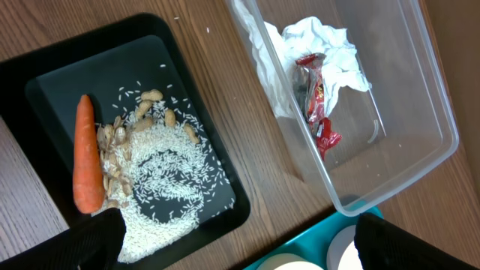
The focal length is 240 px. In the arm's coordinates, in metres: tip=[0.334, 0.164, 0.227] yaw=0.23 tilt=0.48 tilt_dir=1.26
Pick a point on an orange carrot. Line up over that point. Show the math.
Orange carrot: at (88, 153)
Spot straight below the gripper: (194, 153)
Error right in the picture: about -0.119 m
Error up in the picture: about 0.005 m
Picture right, in the arm's axes = (cos(yaw), sin(yaw)) = (cos(0.23), sin(0.23)) = (0.974, 0.228)
Picture up, in the arm's axes = (-sin(yaw), cos(yaw)) = (-0.228, 0.974)
Move = error right * picture right + error up * picture up = -0.119 * (0.974, 0.228) + 0.005 * (-0.228, 0.974) = (-0.117, -0.022) m
Target = tip + move = (0.334, 0.164) + (-0.117, -0.022) = (0.217, 0.142) m
Distance to move = sqrt((-0.117)^2 + (-0.022)^2) = 0.119 m
Lined up to begin with (within 0.02 m)? 0.119 >= 0.02, so no
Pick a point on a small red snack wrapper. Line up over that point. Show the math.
Small red snack wrapper: at (319, 105)
Spot straight below the gripper: (194, 153)
Error right in the picture: about 0.154 m
Error up in the picture: about 0.064 m
Picture right, in the arm's axes = (cos(yaw), sin(yaw)) = (cos(0.23), sin(0.23)) = (0.974, 0.228)
Picture up, in the arm's axes = (-sin(yaw), cos(yaw)) = (-0.228, 0.974)
Move = error right * picture right + error up * picture up = 0.154 * (0.974, 0.228) + 0.064 * (-0.228, 0.974) = (0.135, 0.097) m
Target = tip + move = (0.334, 0.164) + (0.135, 0.097) = (0.469, 0.261) m
Distance to move = sqrt(0.135^2 + 0.097^2) = 0.166 m
Lined up to begin with (within 0.02 m)? 0.166 >= 0.02, so no
